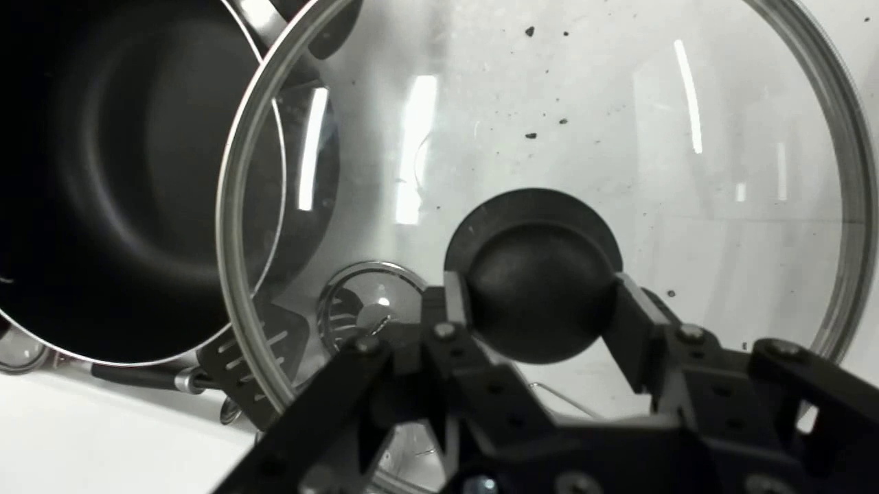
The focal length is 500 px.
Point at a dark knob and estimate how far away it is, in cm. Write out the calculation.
Position in the image: (542, 270)
Endpoints: (500, 195), (579, 353)
Size in pixels = sqrt((579 - 500)^2 + (353 - 195)^2) = 177 px
True size ≈ 5.8 cm
Distance from the camera = focal length * true size / size in pixels = 500 * 5.8 / 177 = 16.4 cm
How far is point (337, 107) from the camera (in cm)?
35.9
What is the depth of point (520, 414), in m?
0.090
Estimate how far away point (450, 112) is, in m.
0.347
